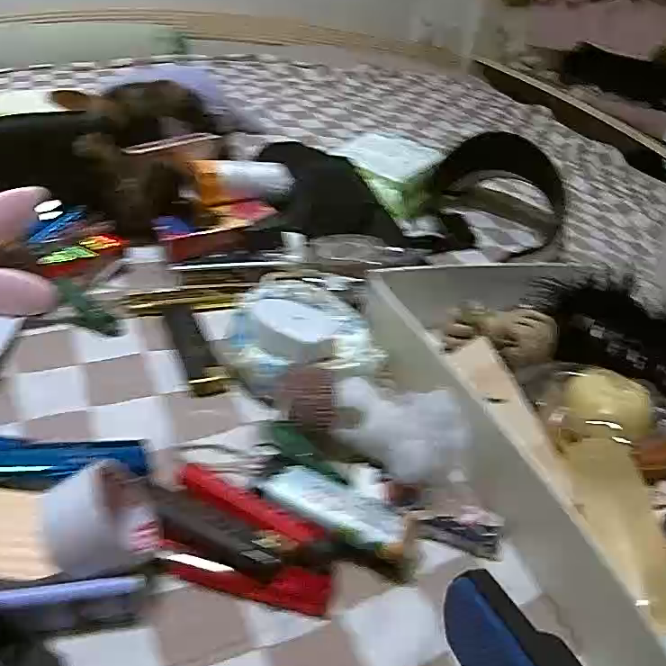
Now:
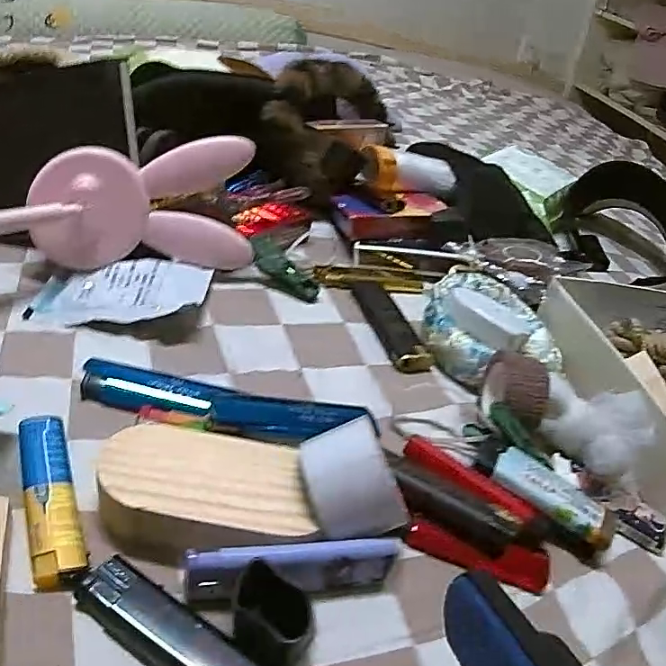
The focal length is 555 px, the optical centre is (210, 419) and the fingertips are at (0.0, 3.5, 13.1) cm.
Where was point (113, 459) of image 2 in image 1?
out of view
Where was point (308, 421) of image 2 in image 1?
[76, 464]
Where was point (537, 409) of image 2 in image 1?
[323, 423]
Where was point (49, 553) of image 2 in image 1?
out of view
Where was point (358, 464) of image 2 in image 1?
[79, 510]
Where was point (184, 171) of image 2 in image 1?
out of view
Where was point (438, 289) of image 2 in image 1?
[243, 303]
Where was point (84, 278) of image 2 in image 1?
out of view
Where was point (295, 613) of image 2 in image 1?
[14, 653]
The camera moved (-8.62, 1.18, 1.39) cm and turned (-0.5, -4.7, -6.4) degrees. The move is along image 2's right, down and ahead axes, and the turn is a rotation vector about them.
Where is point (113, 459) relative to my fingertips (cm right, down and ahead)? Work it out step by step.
Match in image 1: out of view, so can't triangulate
Depth by eye ≈ 20.4 cm
Right of the camera = (x − centre x) × depth / focal length = (113 − 210) × 20.4 / 555 = -3.6 cm
Down from the camera = (y − centre y) × depth / focal length = (459 − 419) × 20.4 / 555 = 1.5 cm
Offset = (right, down, depth) − fingertips = (-3.6, 1.5, 20.4) − (0.0, 3.5, 13.1) = (-3.6, -2.0, 7.3) cm
Between the fingers? no
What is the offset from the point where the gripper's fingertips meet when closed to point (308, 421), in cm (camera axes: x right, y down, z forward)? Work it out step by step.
Match in image 1: (76, 464)
Lens distortion: small
Corrected for the turn = (76, 464) rotated by (0.5, 4.7, 6.4) degrees = (120, 446)
Parallax in x = 120 − 308 = -188 px
Pixels from centre = 120 − 210 = -90 px
Depth = (focal length × move right − pixels from centre × move ahead) / parallax = (555 × (-8.62) − (-90) × 1.39) / (-188) = (-4784.1 − (-125.1)) / (-188) = -4659 / (-188) = 24.8 cm
Right of the camera = (x − centre x) × depth / focal length = (308 − 210) × 24.8 / 555 = 4.4 cm
Down from the camera = (y − centre y) × depth / focal length = (421 − 419) × 24.8 / 555 = 0.1 cm
Offset = (right, down, depth) − fingertips = (4.4, 0.1, 24.8) − (0.0, 3.5, 13.1) = (4.4, -3.4, 11.7) cm
Between the fingers? no
